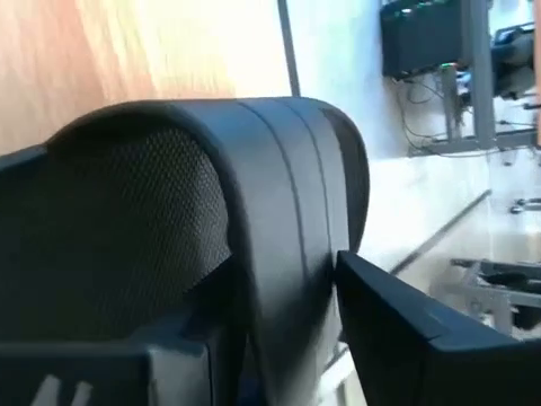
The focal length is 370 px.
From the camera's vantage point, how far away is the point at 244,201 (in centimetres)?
7.4

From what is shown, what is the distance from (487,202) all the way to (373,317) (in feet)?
15.69

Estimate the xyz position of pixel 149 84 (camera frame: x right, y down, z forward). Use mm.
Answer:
(-92, -91, 274)

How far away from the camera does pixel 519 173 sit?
5.14 meters

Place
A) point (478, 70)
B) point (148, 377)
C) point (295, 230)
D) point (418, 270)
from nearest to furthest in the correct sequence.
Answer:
point (148, 377), point (295, 230), point (478, 70), point (418, 270)

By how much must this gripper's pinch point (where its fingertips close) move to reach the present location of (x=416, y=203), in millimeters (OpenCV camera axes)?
(1106, -15, 2702)

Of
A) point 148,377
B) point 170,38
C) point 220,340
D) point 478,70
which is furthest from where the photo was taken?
point 478,70

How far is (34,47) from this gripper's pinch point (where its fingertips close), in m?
0.22

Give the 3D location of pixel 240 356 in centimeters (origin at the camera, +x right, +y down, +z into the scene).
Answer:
(-0.7, 3.6, 8.4)

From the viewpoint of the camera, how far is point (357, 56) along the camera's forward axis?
2.20 meters

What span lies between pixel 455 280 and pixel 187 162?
3.52 m

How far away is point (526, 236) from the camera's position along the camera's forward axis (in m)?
5.18

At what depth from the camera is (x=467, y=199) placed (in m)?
3.75

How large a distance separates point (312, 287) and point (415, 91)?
290.6 cm

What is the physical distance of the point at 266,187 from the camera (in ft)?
0.27

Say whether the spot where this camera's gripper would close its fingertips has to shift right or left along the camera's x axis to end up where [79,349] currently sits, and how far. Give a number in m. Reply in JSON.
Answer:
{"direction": "left", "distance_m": 0.026}

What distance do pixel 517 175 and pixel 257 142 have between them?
6.13 meters

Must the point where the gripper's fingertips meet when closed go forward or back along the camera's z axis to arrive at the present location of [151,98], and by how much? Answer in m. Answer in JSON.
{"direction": "forward", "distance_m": 0.166}

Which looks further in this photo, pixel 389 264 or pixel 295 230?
pixel 389 264

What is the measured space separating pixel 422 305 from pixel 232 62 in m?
0.31

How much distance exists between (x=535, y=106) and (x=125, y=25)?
2.62 m

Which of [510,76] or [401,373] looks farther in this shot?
[510,76]

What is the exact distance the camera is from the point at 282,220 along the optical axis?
0.08m

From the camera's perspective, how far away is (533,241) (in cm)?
513.7

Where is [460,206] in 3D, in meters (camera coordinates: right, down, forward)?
(1.853, 0.039, 3.598)

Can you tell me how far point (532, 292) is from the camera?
2756 millimetres

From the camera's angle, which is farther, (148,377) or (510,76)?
(510,76)
